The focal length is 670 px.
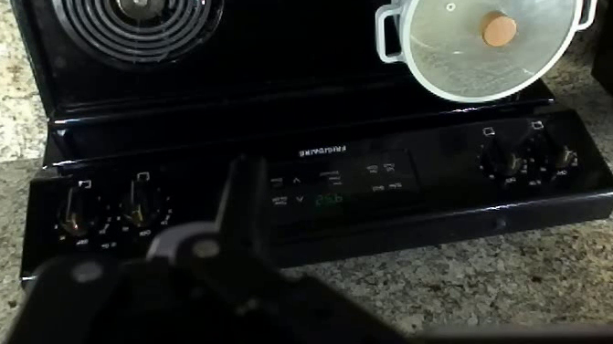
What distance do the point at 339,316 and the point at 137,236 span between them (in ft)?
2.438

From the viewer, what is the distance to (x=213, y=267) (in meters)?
0.111

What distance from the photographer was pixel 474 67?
872 millimetres

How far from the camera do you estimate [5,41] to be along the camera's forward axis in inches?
36.28

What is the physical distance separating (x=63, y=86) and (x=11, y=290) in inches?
10.73

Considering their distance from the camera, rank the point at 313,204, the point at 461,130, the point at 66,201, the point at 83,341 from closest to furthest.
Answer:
1. the point at 83,341
2. the point at 66,201
3. the point at 313,204
4. the point at 461,130

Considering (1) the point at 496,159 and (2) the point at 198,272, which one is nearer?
(2) the point at 198,272

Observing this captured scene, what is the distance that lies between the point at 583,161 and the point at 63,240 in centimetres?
69.3

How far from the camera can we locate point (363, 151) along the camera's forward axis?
0.934 m

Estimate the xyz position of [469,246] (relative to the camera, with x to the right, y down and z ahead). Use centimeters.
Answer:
(22.3, 10.2, 92.1)

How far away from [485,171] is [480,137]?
0.062 metres

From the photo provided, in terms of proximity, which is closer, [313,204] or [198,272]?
[198,272]

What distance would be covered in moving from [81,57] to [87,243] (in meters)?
0.259

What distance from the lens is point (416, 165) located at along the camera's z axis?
3.046 ft

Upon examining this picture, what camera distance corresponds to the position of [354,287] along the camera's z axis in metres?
0.866

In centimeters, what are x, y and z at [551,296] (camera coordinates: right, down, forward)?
(31.3, 15.8, 86.2)

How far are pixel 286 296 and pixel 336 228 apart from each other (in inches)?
30.28

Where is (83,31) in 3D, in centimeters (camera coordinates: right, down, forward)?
(-28.5, -18.1, 85.5)

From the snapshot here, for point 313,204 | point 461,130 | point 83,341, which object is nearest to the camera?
point 83,341

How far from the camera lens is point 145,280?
11.6 cm

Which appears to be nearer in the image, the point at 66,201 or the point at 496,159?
the point at 66,201

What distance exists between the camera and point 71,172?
0.880m

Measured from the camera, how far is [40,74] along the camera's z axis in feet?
2.919
